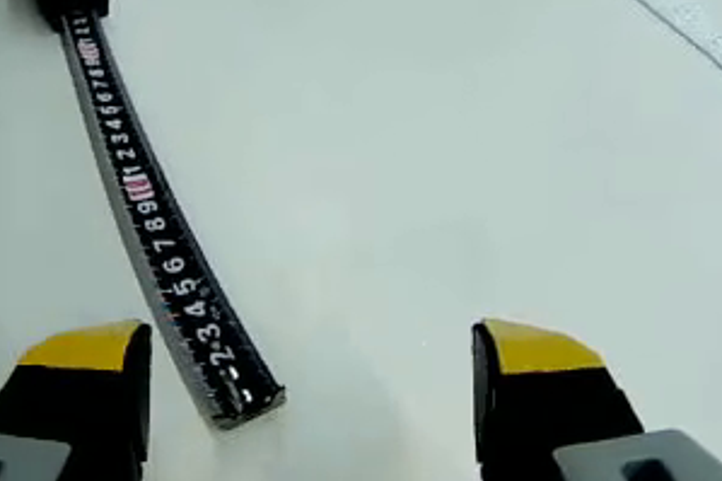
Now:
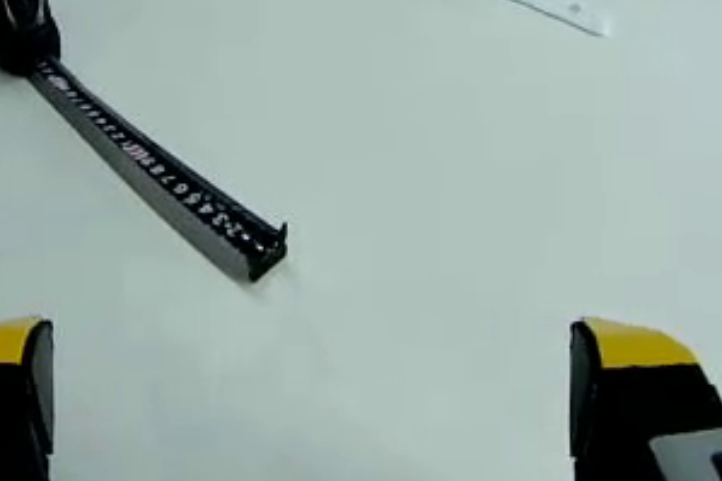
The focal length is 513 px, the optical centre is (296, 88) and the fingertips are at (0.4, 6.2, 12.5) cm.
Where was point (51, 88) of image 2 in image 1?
[79, 54]
